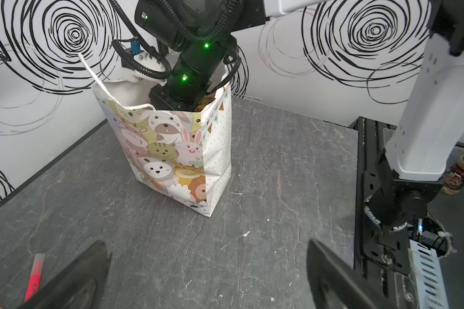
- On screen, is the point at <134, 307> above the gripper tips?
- No.
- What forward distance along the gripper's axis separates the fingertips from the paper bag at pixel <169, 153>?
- 22.7 centimetres.
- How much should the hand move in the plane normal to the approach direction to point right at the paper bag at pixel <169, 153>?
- Left 6.3 centimetres, down 10.2 centimetres.
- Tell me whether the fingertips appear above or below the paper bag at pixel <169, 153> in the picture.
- Below.
